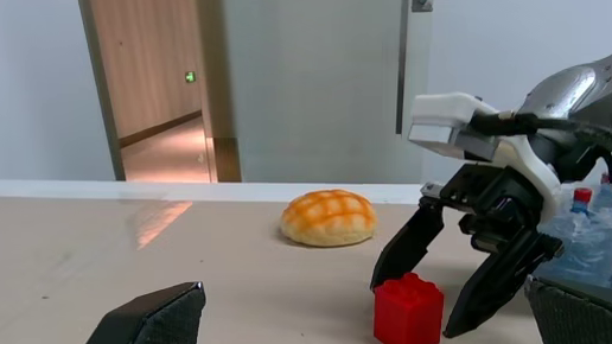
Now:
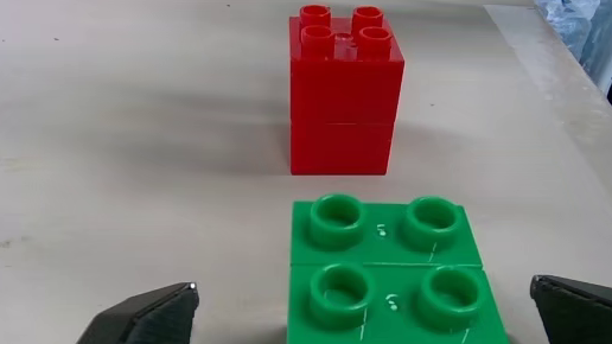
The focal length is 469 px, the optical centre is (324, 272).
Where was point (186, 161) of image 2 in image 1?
out of view
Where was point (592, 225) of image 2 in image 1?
out of view
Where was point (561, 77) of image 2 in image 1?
out of view
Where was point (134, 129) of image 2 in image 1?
out of view
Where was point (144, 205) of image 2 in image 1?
out of view
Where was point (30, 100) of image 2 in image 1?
out of view
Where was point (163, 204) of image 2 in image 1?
out of view
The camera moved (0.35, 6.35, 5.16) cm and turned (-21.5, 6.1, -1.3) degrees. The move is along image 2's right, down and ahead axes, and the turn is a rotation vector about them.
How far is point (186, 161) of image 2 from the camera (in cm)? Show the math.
Match in image 1: out of view, so can't triangulate
Depth by eye ≈ 14.9 cm
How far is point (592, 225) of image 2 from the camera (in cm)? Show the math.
Match in image 1: out of view, so can't triangulate
Depth by eye ≈ 14.1 cm
